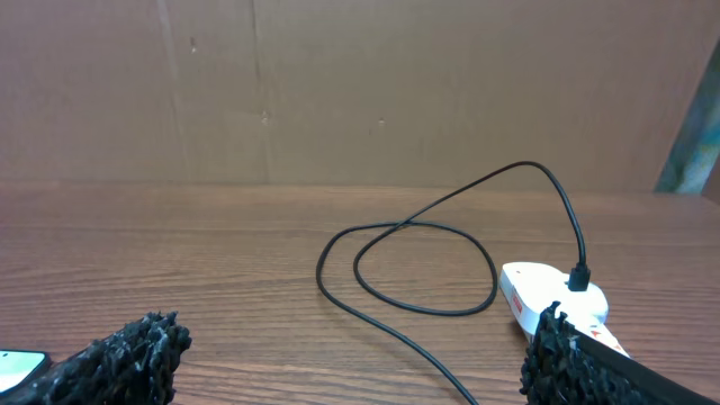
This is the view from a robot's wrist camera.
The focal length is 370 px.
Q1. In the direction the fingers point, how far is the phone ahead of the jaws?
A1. 13.7 centimetres

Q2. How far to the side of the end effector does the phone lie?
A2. left 26.9 centimetres

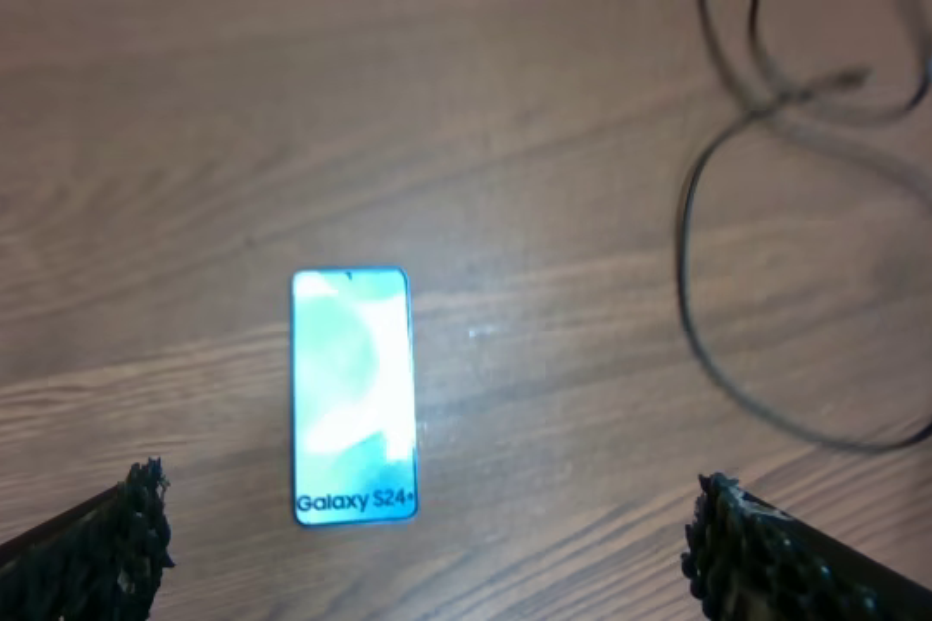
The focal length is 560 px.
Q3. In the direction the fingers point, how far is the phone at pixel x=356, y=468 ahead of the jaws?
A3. 19.6 centimetres

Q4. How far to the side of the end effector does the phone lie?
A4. left 4.9 centimetres

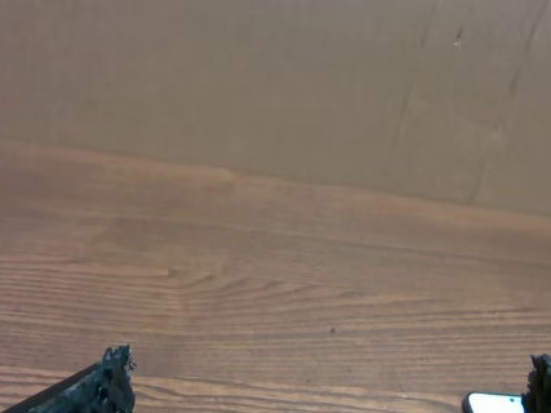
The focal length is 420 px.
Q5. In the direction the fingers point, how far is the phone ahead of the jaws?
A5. 15.0 centimetres

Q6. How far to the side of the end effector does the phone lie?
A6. right 11.8 centimetres

